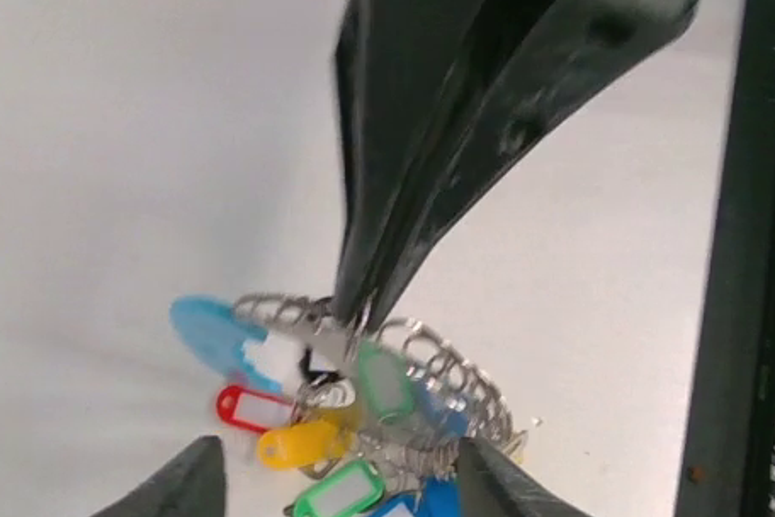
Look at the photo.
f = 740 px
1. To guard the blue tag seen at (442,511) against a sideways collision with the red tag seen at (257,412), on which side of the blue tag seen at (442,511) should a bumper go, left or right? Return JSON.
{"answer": "left"}
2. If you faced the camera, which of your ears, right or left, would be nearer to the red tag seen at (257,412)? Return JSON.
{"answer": "right"}
